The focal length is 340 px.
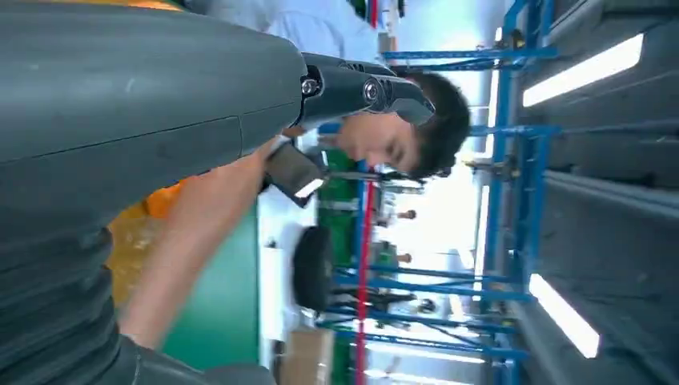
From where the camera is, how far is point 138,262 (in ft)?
1.450

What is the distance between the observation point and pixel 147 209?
44.8cm
